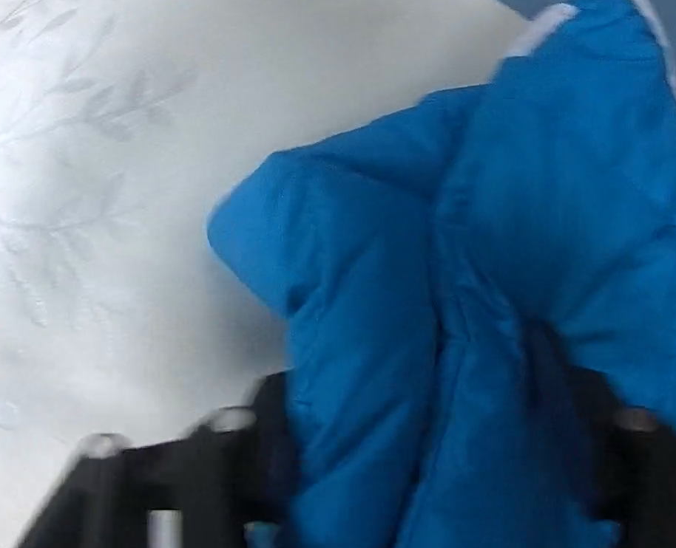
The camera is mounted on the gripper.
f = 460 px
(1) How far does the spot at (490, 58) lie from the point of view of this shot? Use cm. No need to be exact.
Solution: 18
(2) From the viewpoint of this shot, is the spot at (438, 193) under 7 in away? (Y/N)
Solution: Y
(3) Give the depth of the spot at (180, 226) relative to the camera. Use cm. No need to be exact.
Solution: 13
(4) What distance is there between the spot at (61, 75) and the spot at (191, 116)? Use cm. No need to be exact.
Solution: 5
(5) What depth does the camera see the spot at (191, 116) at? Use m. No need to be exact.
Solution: 0.13
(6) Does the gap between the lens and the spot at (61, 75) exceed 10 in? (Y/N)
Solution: N
